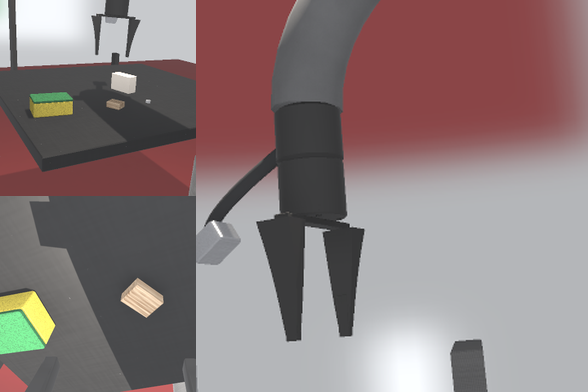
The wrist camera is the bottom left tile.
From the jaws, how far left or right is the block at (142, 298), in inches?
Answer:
About 0.6 inches to the right.
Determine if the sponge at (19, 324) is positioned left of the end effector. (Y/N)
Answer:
Y
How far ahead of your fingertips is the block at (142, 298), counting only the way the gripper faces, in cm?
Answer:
11.4 centimeters forward.
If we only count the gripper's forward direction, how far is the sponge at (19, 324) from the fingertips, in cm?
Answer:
9.6 centimeters in the pointing direction.
